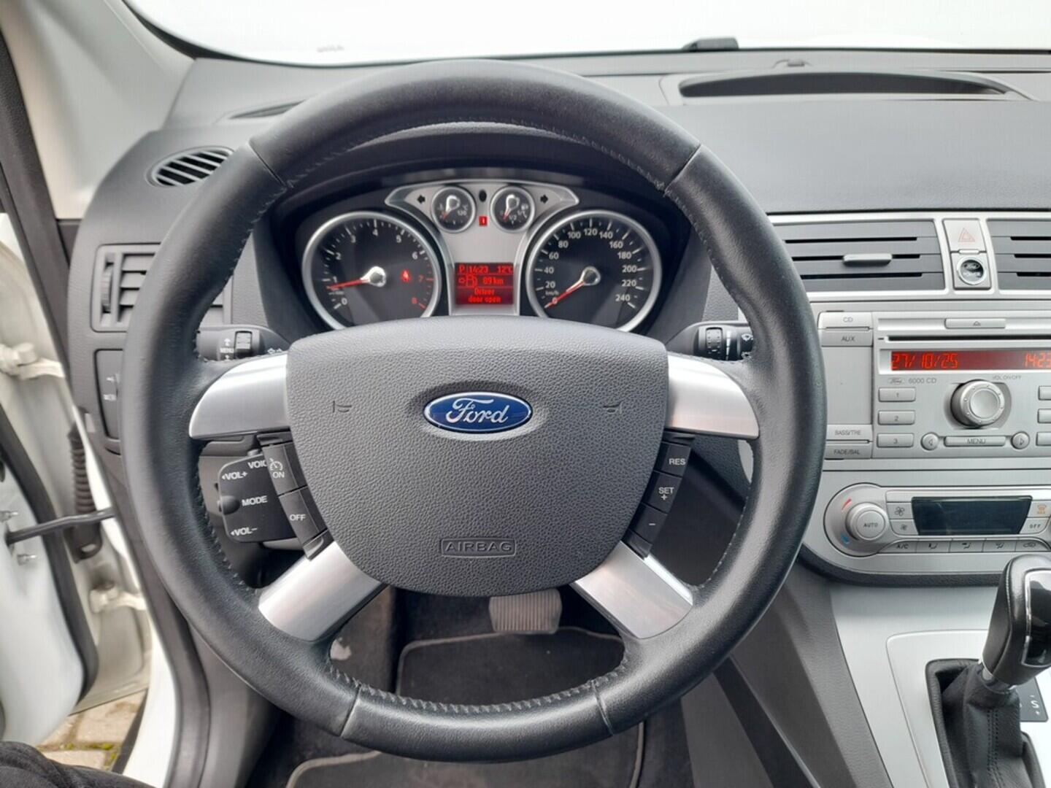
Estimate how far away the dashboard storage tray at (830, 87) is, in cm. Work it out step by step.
Edges: (679, 85), (996, 81)
Physical span: about 34.5 cm
Span in pixels = sqrt((996 - 679)^2 + (85 - 81)^2) = 317 px
Focal length: about 760 px
Distance = focal length * physical span / span in pixels = 760 * 34.5 / 317 = 82.7 cm
